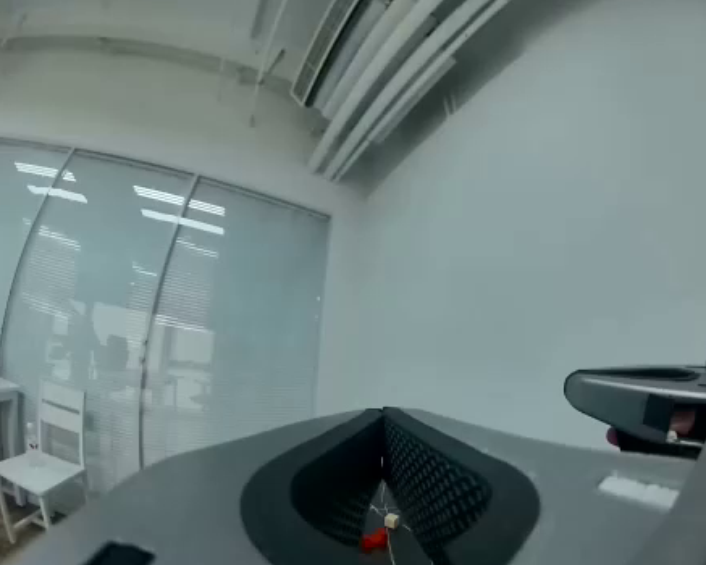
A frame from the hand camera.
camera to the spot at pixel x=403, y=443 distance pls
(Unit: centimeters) 8.4 centimeters, roughly.
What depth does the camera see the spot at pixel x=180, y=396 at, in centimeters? Somewhere near 124.7 centimeters.
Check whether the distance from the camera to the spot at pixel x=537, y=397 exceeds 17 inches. Yep
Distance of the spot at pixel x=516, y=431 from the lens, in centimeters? 64.2 centimeters or so.
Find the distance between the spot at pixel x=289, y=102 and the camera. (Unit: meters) Looks like 2.056 meters.
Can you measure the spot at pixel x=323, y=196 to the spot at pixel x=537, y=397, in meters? That's roughly 1.947 meters.
